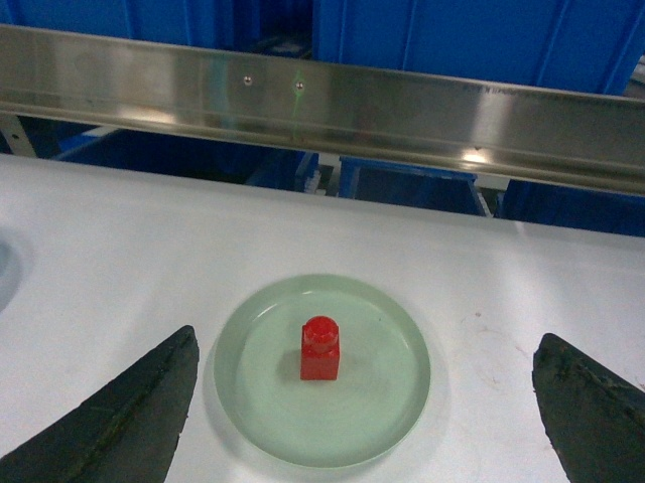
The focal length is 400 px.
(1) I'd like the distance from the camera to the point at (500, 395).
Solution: 34.6 cm.
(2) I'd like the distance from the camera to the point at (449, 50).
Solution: 40.1 cm.
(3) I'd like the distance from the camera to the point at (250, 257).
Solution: 45.1 cm.
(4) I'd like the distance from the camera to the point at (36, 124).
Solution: 69.4 cm.
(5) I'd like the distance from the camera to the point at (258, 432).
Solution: 30.3 cm.
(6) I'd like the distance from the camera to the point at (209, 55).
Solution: 42.1 cm.
